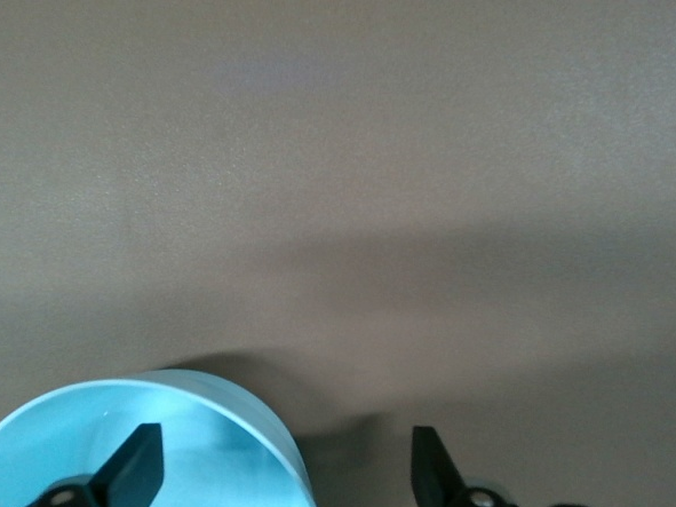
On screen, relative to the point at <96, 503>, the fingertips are higher.
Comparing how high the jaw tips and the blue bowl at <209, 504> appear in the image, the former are higher.
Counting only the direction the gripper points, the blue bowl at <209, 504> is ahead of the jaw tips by 0.9 cm.
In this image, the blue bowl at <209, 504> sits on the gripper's left.
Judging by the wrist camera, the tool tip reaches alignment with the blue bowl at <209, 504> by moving down.
